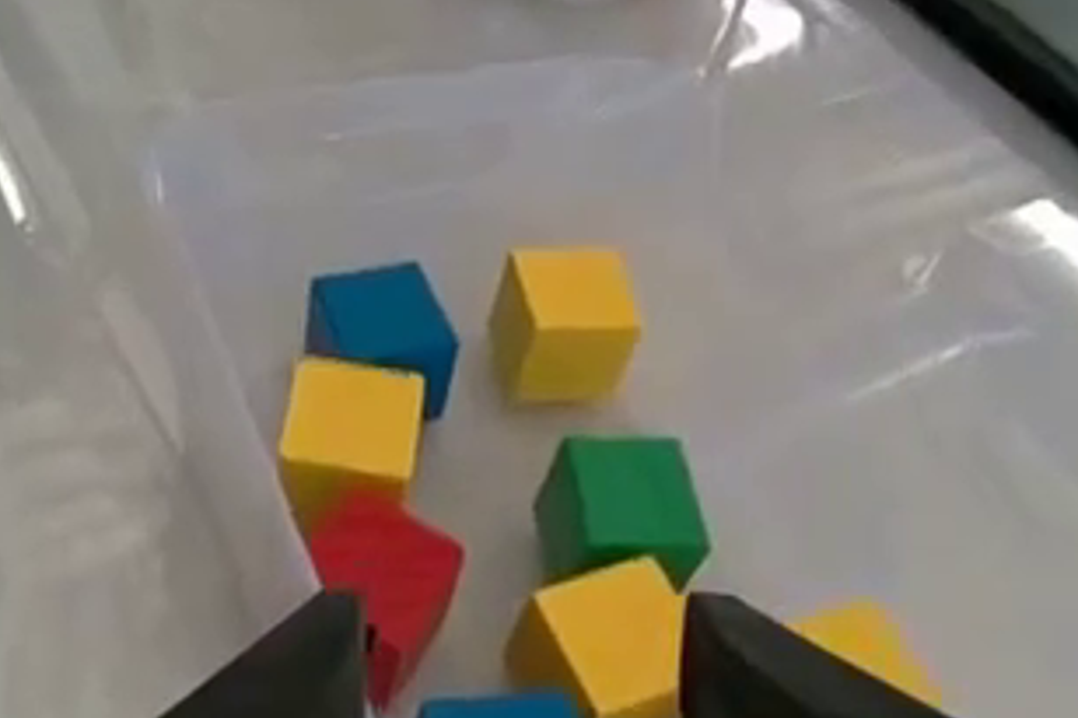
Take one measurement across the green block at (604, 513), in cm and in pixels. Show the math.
True size ~ 3.9 cm
Endpoints: (537, 513), (701, 513)
Size in the image = 701 - 537 = 164 px
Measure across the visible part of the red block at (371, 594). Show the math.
True size ~ 2.9 cm
Endpoints: (313, 557), (434, 634)
Size in the image = sqrt((434 - 313)**2 + (634 - 557)**2) = 143 px
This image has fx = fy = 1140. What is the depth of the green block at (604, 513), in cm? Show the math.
Depth = focal length * true size / size in the image = 1140 * 3.9 / 164 = 27.1 cm
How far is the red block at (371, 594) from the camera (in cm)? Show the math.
Depth = focal length * true size / size in the image = 1140 * 2.9 / 143 = 23.1 cm
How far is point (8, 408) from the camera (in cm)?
29.1
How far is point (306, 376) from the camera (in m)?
0.264
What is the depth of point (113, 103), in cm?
37.2
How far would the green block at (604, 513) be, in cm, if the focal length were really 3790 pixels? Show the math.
Depth = focal length * true size / size in the image = 3790 * 3.9 / 164 = 90.1 cm
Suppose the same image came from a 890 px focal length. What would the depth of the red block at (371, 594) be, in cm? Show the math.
Depth = focal length * true size / size in the image = 890 * 2.9 / 143 = 18.0 cm
